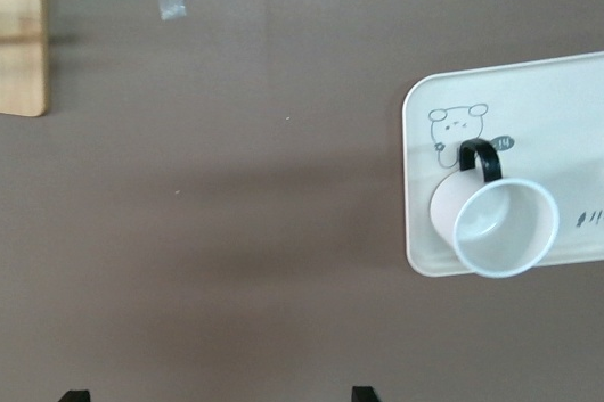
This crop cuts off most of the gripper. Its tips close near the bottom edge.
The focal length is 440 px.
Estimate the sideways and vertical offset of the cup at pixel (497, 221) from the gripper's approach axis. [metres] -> The in-plane displacement from the gripper axis to the cup at pixel (497, 221) amounts to 0.280 m right and 0.045 m up.
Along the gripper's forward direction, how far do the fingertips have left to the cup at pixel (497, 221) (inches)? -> Along the tool axis, the cup at pixel (497, 221) sits beyond the tool tip by 12.8 in.
